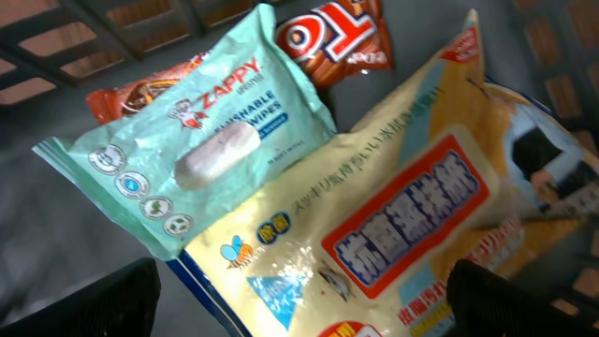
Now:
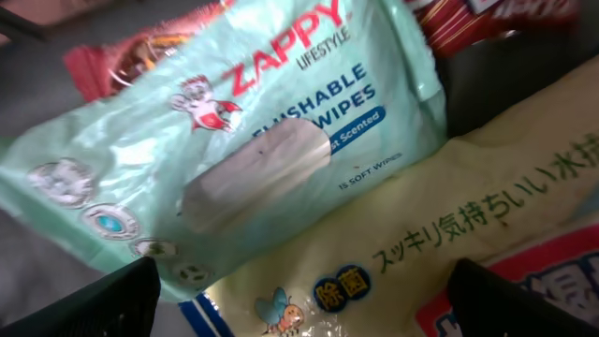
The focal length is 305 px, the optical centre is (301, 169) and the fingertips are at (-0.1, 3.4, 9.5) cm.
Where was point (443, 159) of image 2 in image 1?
[326, 144]
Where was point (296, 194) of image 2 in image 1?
[242, 166]
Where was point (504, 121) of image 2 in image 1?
[360, 120]
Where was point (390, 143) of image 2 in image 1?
[294, 134]
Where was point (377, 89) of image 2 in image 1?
[281, 103]
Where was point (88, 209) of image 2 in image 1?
[120, 174]
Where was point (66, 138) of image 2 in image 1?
[108, 136]
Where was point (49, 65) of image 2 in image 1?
[75, 103]
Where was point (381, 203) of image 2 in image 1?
[295, 174]
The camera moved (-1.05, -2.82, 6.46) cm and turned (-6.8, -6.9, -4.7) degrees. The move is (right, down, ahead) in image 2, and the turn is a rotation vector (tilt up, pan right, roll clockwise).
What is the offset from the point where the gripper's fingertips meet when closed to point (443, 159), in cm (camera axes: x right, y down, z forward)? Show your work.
Match in image 1: (326, 144)
Lens distortion: small
With the camera's turn undone = (326, 144) rotated by (6.8, 6.9, 4.7) degrees = (368, 110)
Shift in x = 368 - 443 = -75 px
Pixels from centre = 368 - 301 = 67 px
Depth = (focal length · move right - pixels from centre · move ahead) / shift = (305 · (-1.05) - 67 · 6.46) / (-75) = (-320.25 - 432.82) / (-75) = -753.07 / (-75) = 10.0 cm
Right of the camera = (x - centre x) · depth / focal length = (443 - 301) · 10.0 / 305 = 4.7 cm
Down from the camera = (y - centre y) · depth / focal length = (159 - 169) · 10.0 / 305 = -0.3 cm
From the fingertips = (right, down, depth) - fingertips = (4.7, -0.3, 10.0) - (-0.1, 3.4, 9.5) = (4.8, -3.7, 0.5) cm
Between the fingers? no
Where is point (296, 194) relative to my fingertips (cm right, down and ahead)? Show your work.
Match in image 1: (242, 166)
Lens distortion: small
With the camera's turn undone = (242, 166) rotated by (6.8, 6.9, 4.7) degrees = (281, 127)
Shift in y = 127 - 194 = -67 px
Pixels from centre = 127 - 169 = -42 px
Depth = (focal length · move down - pixels from centre · move ahead) / shift = (305 · (-2.82) - (-42) · 6.46) / (-67) = (-860.1 - (-271.32)) / (-67) = -588.78 / (-67) = 8.8 cm
Right of the camera = (x - centre x) · depth / focal length = (296 - 301) · 8.8 / 305 = -0.1 cm
Down from the camera = (y - centre y) · depth / focal length = (194 - 169) · 8.8 / 305 = 0.7 cm
From the fingertips = (right, down, depth) - fingertips = (-0.1, 0.7, 8.8) - (-0.1, 3.4, 9.5) = (0.0, -2.7, -0.7) cm
Between the fingers? no
